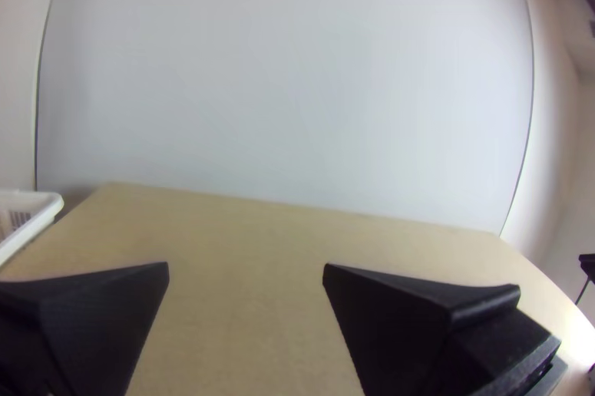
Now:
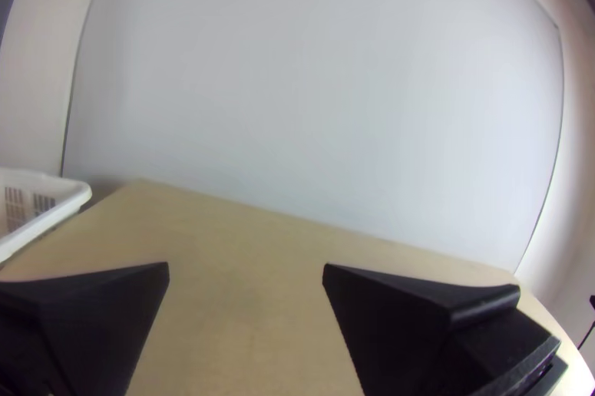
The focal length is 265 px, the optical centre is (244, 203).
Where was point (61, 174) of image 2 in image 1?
[35, 186]
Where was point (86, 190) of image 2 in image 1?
[58, 200]
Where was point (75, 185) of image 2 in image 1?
[47, 197]
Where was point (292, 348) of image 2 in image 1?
[272, 333]
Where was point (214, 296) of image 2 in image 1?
[190, 289]
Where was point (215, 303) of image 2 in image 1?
[191, 296]
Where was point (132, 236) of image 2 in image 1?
[106, 239]
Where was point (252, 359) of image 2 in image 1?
[233, 348]
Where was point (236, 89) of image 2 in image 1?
[197, 80]
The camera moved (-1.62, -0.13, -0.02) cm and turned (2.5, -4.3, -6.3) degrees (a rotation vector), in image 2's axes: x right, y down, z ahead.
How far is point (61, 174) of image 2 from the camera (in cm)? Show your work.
In image 1: (35, 186)
Lens distortion: too large to triangulate
Depth by eye ≈ 75.3 cm
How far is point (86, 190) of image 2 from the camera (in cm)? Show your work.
In image 1: (58, 200)
Lens distortion: too large to triangulate
Depth by eye ≈ 39.4 cm
